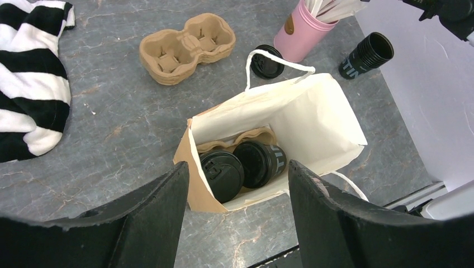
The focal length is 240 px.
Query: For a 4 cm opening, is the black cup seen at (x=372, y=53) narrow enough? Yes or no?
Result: no
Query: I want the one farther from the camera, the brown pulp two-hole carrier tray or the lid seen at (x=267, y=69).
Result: lid
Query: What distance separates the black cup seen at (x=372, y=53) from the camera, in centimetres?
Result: 63.3
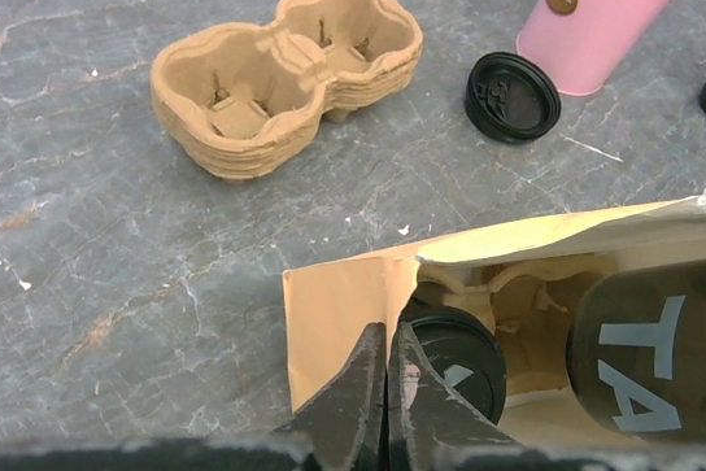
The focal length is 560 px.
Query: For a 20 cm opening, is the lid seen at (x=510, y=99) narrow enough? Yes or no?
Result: yes
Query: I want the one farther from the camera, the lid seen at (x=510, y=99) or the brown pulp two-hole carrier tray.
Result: lid
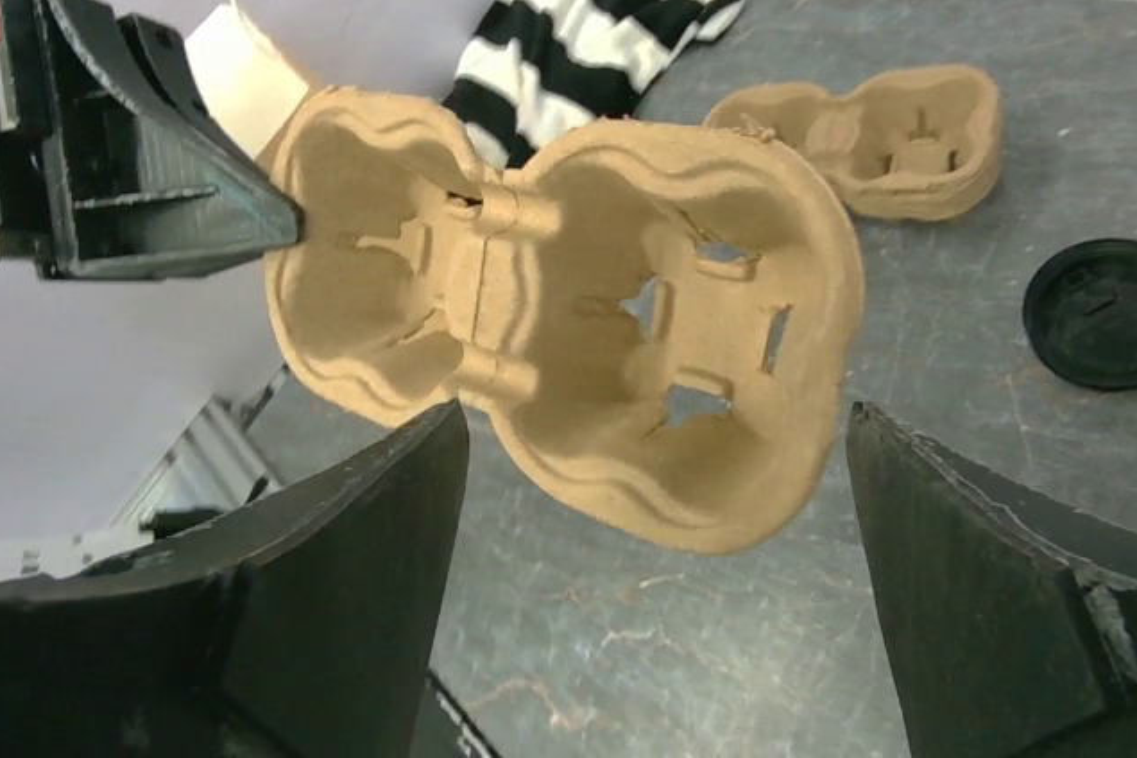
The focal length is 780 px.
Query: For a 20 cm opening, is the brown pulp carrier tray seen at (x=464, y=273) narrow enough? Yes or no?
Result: yes
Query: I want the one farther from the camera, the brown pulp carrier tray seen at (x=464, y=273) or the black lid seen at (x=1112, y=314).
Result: black lid
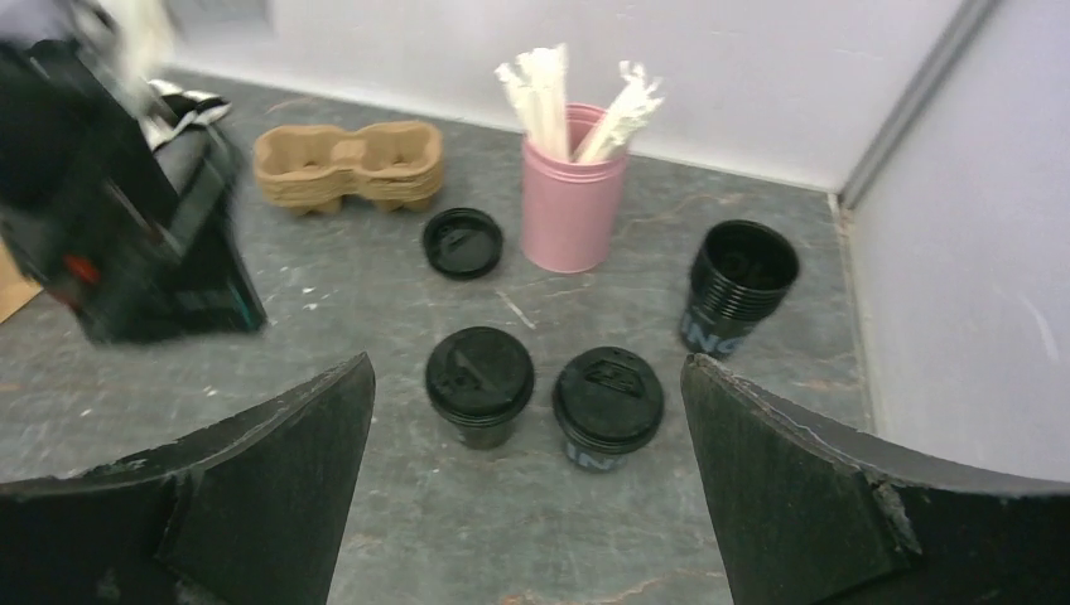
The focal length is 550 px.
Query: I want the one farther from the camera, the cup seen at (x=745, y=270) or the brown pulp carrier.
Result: brown pulp carrier
